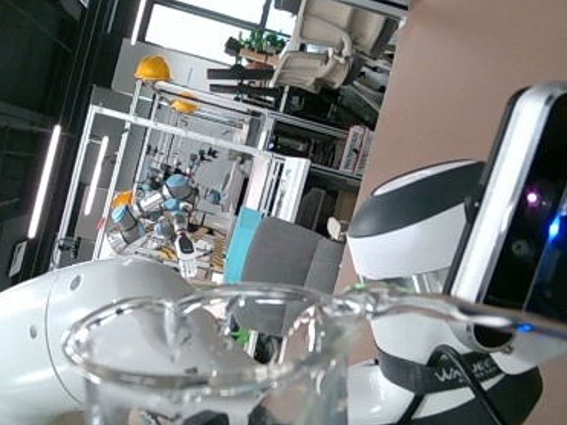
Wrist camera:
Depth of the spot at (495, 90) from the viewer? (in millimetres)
approx. 753 mm
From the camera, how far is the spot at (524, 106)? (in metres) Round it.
approx. 0.19 m
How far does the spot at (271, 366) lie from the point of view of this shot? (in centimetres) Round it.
approx. 10 cm
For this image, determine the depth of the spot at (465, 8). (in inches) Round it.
approx. 37 in
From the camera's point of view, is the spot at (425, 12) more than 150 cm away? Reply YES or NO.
NO
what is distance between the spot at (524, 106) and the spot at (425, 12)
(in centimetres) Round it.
approx. 102 cm
